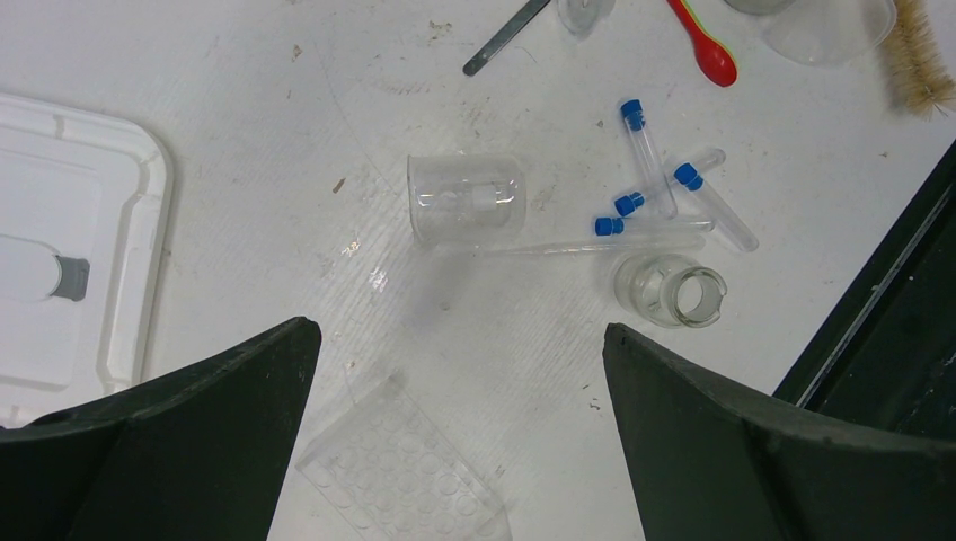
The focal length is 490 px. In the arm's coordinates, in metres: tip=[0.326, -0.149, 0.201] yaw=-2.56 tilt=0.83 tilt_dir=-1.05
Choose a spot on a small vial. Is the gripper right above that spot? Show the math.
Small vial: pixel (688, 177)
Where the gripper would land: (453, 285)
Offset right in the image ≈ 0.155 m
Offset up in the image ≈ 0.073 m
Image right, in the arm's axes = (cos(yaw), sin(yaw)) = (cos(-2.56), sin(-2.56)) = (-0.836, -0.549)
Image up, in the arm's axes = (-sin(yaw), cos(yaw)) = (0.549, -0.836)
Move = offset right × image right + offset up × image up = 0.155 × (-0.836, -0.549) + 0.073 × (0.549, -0.836) = (-0.090, -0.146) m
New position = tip + move = (0.326, -0.149) + (-0.090, -0.146) = (0.236, -0.295) m
Length of the move = √((-0.090)² + (-0.146)²) = 0.172 m
Lined up (within 0.02 m)? 0.172 ≥ 0.02, so no
